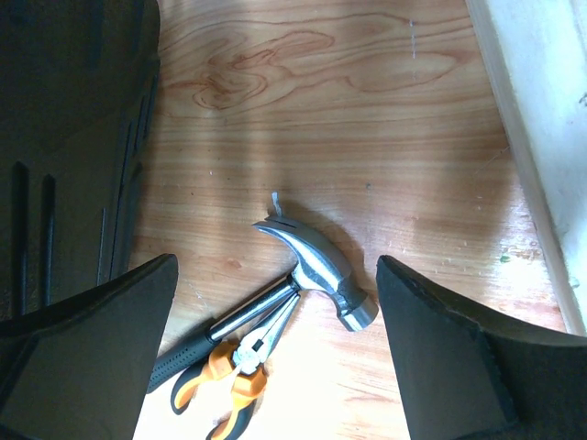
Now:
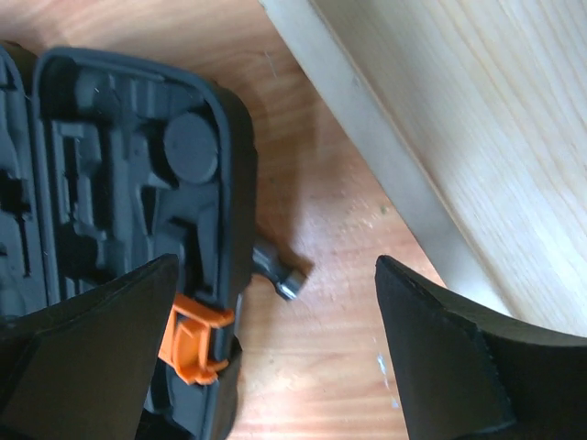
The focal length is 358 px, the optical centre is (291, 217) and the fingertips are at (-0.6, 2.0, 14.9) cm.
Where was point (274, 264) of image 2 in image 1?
[347, 287]
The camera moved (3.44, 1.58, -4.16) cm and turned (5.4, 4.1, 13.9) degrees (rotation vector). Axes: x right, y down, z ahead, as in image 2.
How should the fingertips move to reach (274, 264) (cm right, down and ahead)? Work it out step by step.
Same point in image 1: (347, 287)
Lens distortion: small
With the camera's turn undone = (347, 287) rotated by (-5.4, -4.1, -13.9) degrees = (342, 309)
Disparity in x = 342 - 274 = 68 px
Pixels from centre = 342 - 291 = 51 px
Depth = (focal length × move right - pixels from centre × move ahead) / disparity = (358 × 3.44 - 51 × (-4.16)) / 68 = (1231.52 - (-212.16)) / 68 = 1443.68 / 68 = 21.2 cm
Right of the camera = (x - centre x) × depth / focal length = (274 - 291) × 21.2 / 358 = -1.0 cm
Down from the camera = (y - centre y) × depth / focal length = (264 - 217) × 21.2 / 358 = 2.8 cm
From the fingertips = (right, down, depth) - fingertips = (-1.0, 2.8, 21.2) - (-0.6, 2.0, 14.9) = (-0.4, 0.8, 6.3) cm
Between the fingers? no
